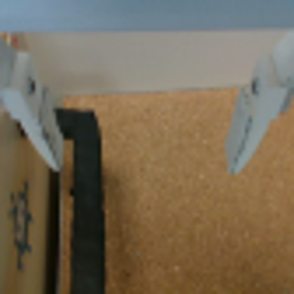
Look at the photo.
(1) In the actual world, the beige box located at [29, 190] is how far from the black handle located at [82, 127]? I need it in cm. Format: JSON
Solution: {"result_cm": 9.6}
